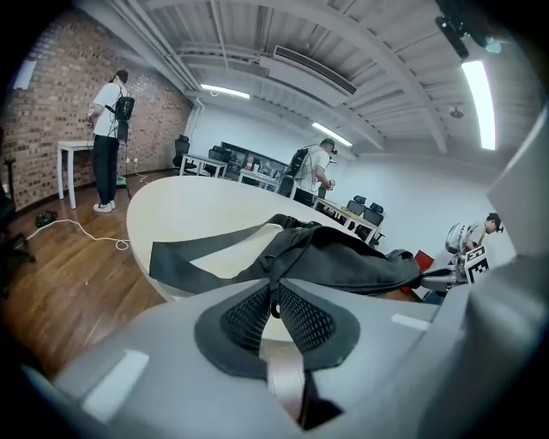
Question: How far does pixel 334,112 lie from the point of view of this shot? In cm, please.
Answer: 231 cm.

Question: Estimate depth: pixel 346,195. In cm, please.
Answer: 409 cm.

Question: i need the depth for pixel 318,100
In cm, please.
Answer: 215 cm.

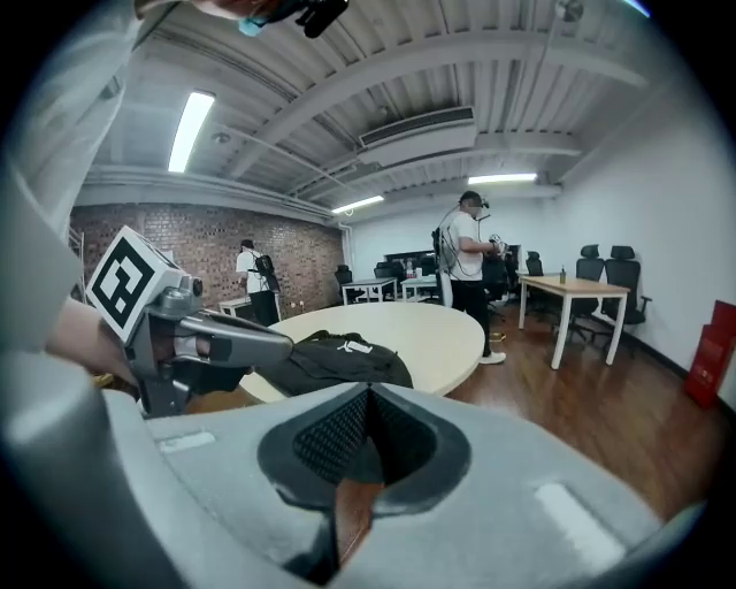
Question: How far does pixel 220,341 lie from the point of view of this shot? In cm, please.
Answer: 11 cm.

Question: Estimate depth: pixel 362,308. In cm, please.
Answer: 109 cm.

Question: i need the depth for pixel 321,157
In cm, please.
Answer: 241 cm.

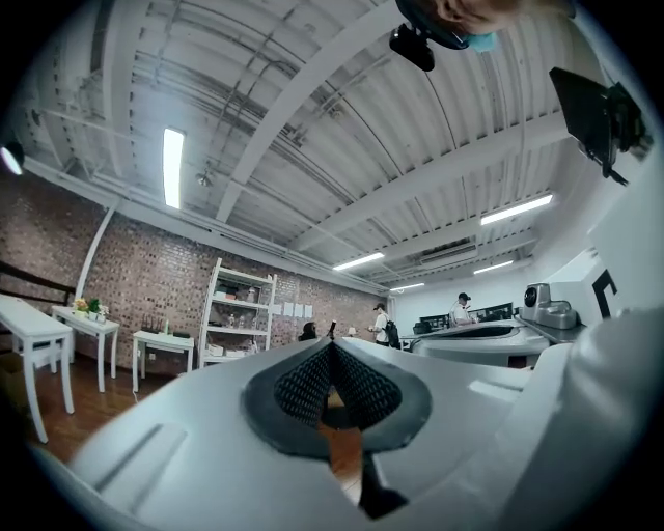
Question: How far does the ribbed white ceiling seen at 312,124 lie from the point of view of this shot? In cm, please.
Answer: 130 cm.

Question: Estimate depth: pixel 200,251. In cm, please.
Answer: 235 cm.

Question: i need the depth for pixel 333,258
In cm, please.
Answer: 443 cm.

